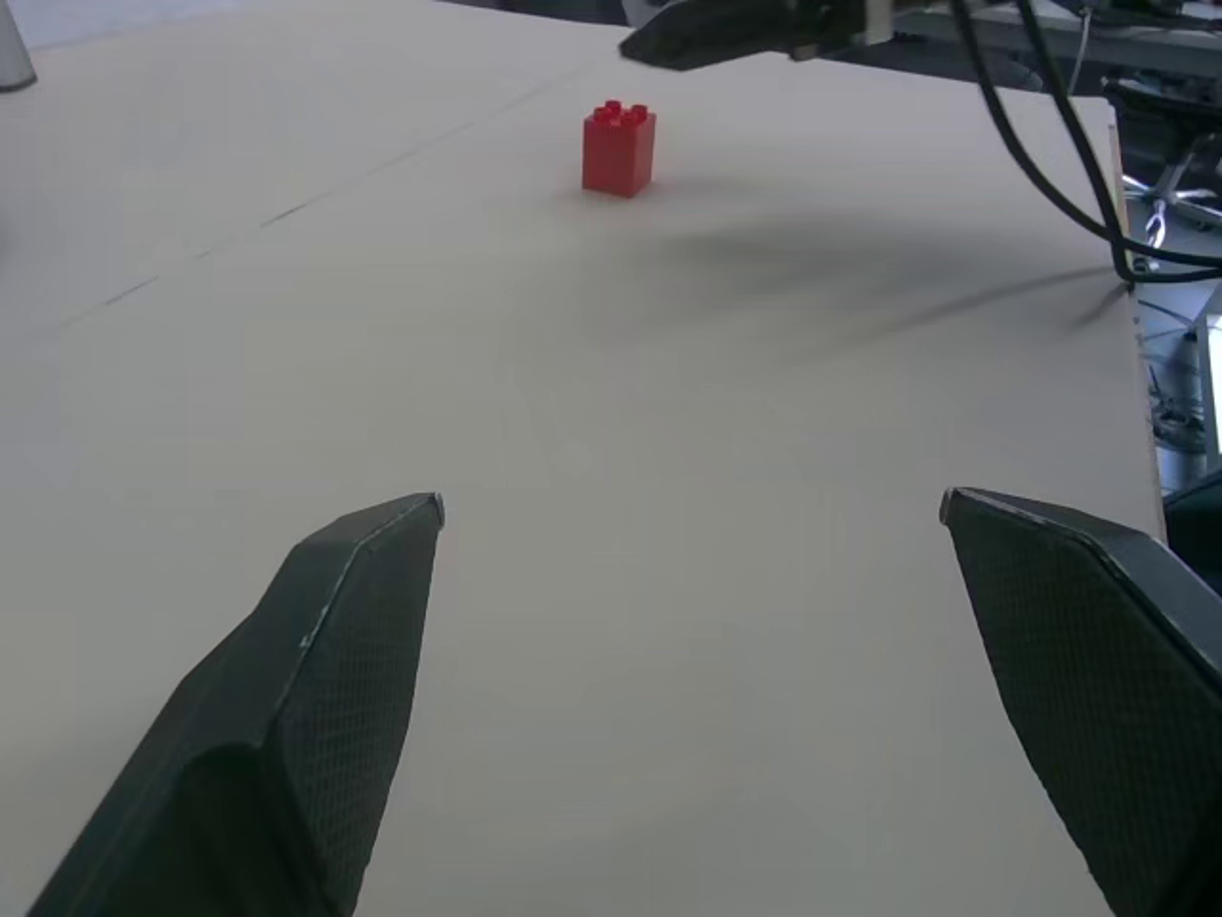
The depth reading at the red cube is 396 mm.
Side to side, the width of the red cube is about 37 mm.
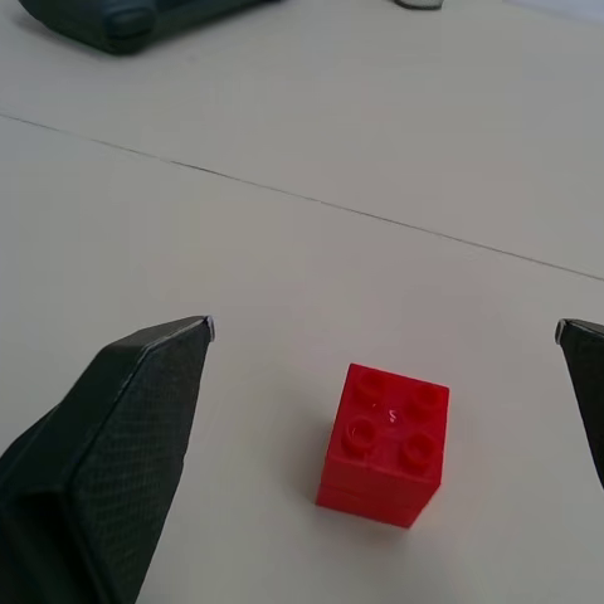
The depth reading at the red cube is 131 mm.
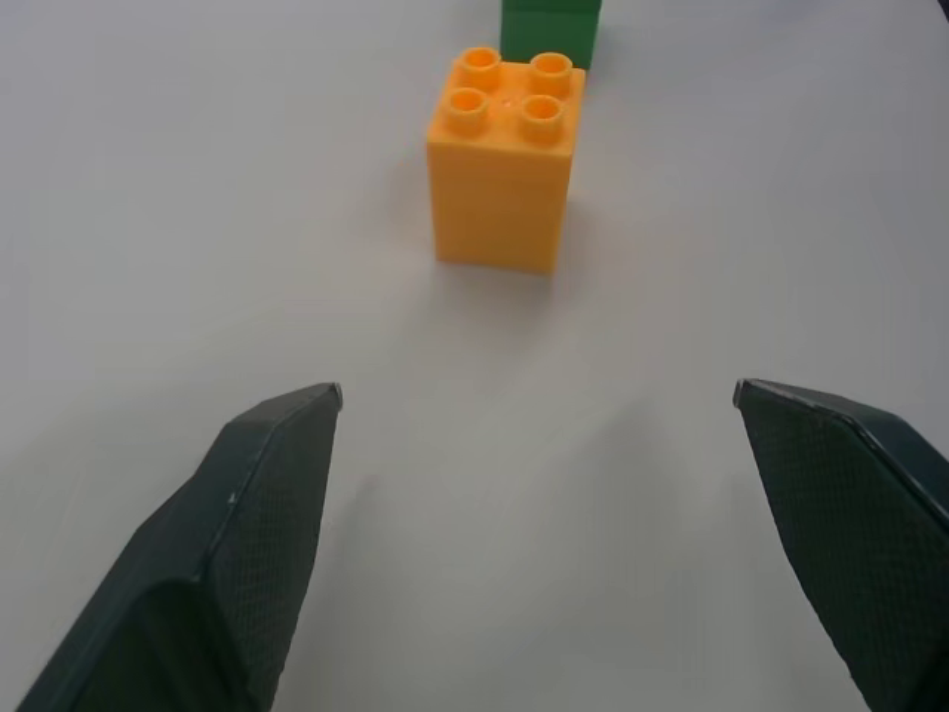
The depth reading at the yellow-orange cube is 125 mm.
